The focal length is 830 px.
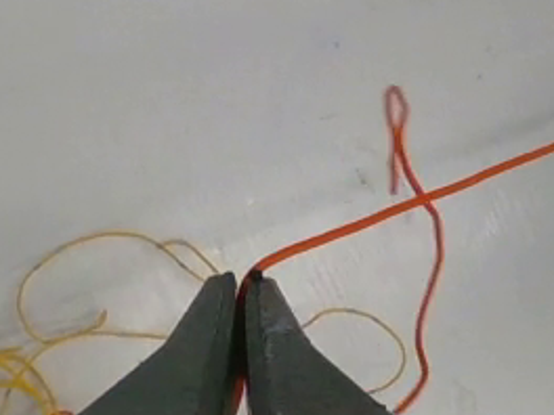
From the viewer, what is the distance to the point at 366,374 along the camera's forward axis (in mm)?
386

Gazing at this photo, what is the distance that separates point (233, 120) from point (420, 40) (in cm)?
10.5

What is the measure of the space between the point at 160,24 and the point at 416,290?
0.576 feet

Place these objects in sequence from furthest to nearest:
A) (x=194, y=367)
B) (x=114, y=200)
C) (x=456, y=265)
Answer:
(x=456, y=265) → (x=114, y=200) → (x=194, y=367)

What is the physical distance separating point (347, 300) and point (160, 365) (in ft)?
0.97

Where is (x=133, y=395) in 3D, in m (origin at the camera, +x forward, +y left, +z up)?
(0.090, 0.016, -0.021)

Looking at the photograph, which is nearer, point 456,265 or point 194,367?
point 194,367

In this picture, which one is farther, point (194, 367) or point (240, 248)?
point (240, 248)

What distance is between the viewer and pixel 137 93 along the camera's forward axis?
14.93 inches

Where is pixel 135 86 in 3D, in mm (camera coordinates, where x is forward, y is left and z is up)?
(379, 67, 56)

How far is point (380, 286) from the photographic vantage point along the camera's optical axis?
15.41 inches

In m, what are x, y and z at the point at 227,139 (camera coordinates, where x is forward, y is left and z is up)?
(0.385, 0.025, 0.031)

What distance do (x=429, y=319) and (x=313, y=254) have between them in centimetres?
6.4

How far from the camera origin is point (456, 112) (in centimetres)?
41.1

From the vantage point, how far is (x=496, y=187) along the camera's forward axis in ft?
1.34

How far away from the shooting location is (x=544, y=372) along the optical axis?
40.5 cm

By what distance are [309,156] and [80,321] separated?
130 millimetres

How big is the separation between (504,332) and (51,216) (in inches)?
8.73

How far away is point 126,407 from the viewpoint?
86mm

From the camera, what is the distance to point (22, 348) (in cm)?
35.5

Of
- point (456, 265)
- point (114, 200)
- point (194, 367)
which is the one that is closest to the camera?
point (194, 367)

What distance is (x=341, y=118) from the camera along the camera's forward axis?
0.40m
